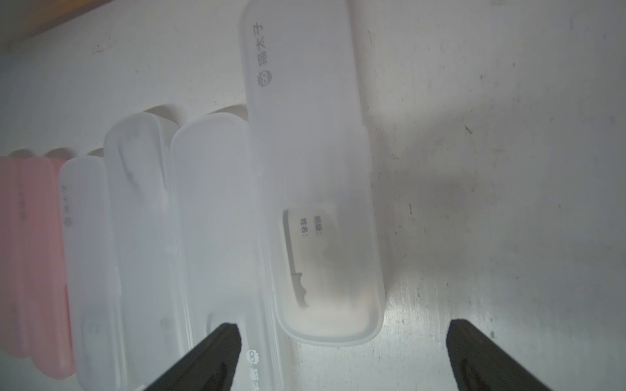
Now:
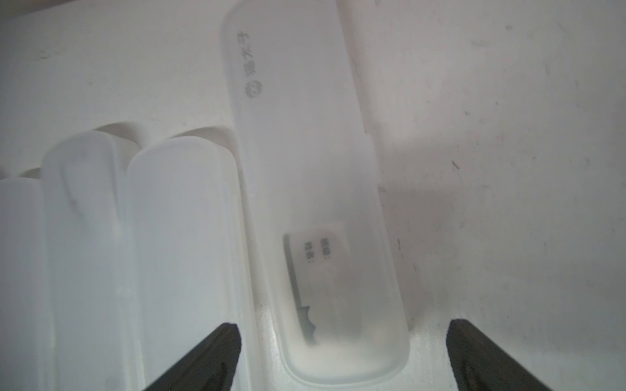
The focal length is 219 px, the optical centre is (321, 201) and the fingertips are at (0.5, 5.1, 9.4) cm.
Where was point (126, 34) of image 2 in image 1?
[164, 26]
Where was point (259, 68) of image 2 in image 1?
[270, 59]
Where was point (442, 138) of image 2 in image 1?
[456, 103]
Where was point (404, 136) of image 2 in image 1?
[418, 103]
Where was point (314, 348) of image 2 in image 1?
[304, 308]
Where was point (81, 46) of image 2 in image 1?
[129, 39]
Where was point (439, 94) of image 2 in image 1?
[454, 59]
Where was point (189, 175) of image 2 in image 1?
[220, 148]
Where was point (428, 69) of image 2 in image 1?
[443, 35]
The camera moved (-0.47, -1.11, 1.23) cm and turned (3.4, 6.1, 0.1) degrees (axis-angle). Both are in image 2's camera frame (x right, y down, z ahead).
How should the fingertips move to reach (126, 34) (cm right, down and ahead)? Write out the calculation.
Match in image 1: (164, 26)
Lens distortion: small
Without the rotation = (164, 26) rotated by (-3.4, -6.1, -0.1) degrees = (134, 33)
Parallax in x = 134 - 126 = 8 px, too small to triangulate
Estimated depth: about 16.1 cm
Right of the camera: about -14.4 cm
Down from the camera: about -11.4 cm
From the fingertips = (right, down, depth) - fingertips = (-14.4, -11.4, 16.1) - (0.5, 5.1, 9.4) = (-14.9, -16.5, 6.7) cm
If I closed now, would that point be between the fingertips? no
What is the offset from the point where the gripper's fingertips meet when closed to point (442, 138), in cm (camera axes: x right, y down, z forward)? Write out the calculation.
Match in image 1: (456, 103)
Lens distortion: small
Without the rotation = (456, 103) rotated by (-3.4, -6.1, -0.1) degrees = (423, 123)
Parallax in x = 423 - 442 = -19 px
Pixels from centre = 423 - 321 = 102 px
Depth = (focal length * move right - pixels from centre * move ahead) / parallax = (219 * (-0.47) - 102 * 1.23) / (-19) = (-102.93 - 125.46) / (-19) = -228.39 / (-19) = 12.0 cm
Right of the camera: about 6.6 cm
Down from the camera: about -3.2 cm
From the fingertips = (right, down, depth) - fingertips = (6.6, -3.2, 12.0) - (0.5, 5.1, 9.4) = (6.1, -8.3, 2.6) cm
If I closed now, would that point be between the fingertips? no
